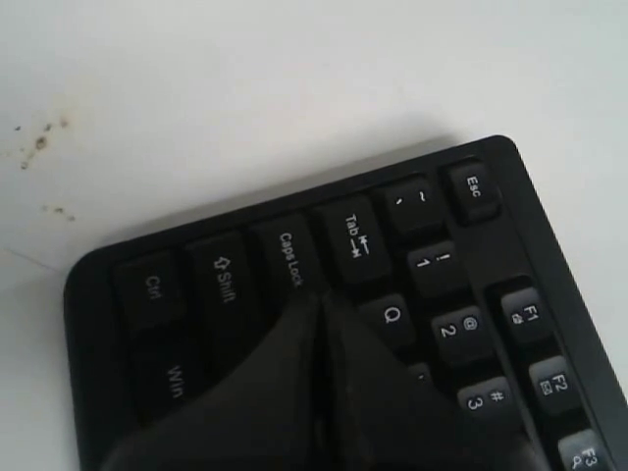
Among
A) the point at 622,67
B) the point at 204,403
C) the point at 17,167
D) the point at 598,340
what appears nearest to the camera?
the point at 204,403

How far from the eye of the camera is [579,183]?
6.64 inches

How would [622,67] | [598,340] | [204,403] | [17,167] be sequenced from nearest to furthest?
[204,403], [598,340], [17,167], [622,67]

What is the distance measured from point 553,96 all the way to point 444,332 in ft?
0.33

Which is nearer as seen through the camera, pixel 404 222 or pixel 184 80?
pixel 404 222

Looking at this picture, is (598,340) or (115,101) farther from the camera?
(115,101)

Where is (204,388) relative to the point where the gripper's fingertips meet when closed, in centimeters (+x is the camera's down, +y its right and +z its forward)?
(1.1, -2.9, 0.5)

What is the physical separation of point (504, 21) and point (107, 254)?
15.9 cm

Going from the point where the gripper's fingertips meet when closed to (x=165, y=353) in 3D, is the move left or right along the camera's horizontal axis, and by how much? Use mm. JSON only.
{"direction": "left", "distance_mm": 40}

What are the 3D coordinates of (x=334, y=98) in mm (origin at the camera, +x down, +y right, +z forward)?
(-41, 7, 169)

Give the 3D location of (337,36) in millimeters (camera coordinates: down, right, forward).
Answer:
(-64, 9, 174)

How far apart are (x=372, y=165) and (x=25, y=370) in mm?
122

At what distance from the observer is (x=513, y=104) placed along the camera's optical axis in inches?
6.83

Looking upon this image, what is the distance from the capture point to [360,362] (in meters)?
0.08

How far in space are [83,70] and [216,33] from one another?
0.05 metres

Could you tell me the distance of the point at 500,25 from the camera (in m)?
0.18

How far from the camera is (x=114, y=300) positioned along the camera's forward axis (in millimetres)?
132

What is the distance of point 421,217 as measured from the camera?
13.9 cm

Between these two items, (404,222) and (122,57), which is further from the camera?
(122,57)

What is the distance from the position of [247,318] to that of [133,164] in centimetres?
6.7

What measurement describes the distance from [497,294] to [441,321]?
0.060ft

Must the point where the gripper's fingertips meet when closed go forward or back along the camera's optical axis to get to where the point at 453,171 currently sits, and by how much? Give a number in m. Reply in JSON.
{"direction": "forward", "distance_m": 0.023}

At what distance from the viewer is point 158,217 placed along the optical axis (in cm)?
15.5

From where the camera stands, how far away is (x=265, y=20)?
0.571ft

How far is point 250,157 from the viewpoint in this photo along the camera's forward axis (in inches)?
6.38

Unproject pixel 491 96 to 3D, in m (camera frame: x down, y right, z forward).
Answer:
(-0.042, 0.063, 0.173)

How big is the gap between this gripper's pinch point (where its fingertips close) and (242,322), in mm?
23
